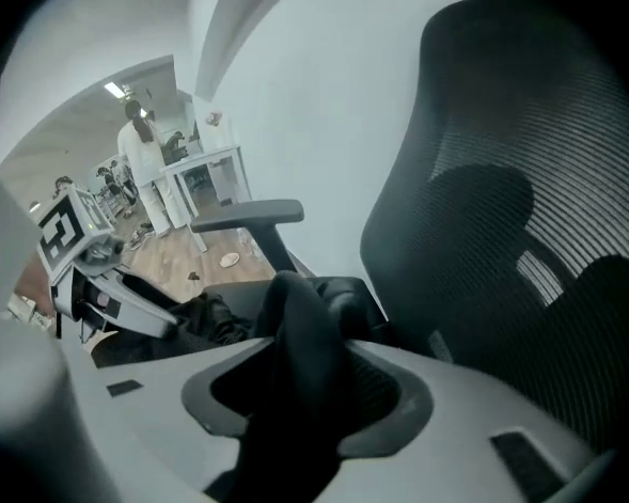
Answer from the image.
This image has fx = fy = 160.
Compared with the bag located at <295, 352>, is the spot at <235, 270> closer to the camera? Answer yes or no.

no

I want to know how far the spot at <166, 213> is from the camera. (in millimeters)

~1743 mm

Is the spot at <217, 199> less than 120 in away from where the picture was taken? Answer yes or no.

yes

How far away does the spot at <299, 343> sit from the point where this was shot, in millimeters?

~95 mm

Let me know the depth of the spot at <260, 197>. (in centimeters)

~106.5 cm

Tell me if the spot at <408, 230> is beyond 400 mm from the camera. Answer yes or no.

no

